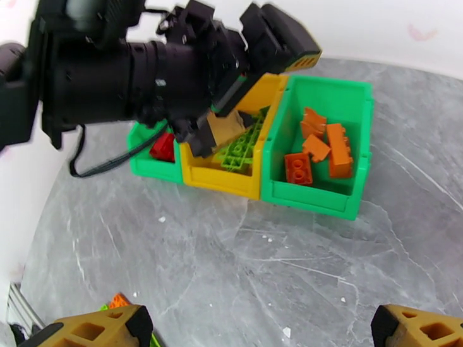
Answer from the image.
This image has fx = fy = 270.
The approach-axis offset between the TCP and the red lego at (162, 151) is 33 cm.
The left/right gap between the gripper fingers and the red lego at (162, 151) measures 16 cm left.
The yellow container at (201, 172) is located 29 cm from the end effector's fingertips.
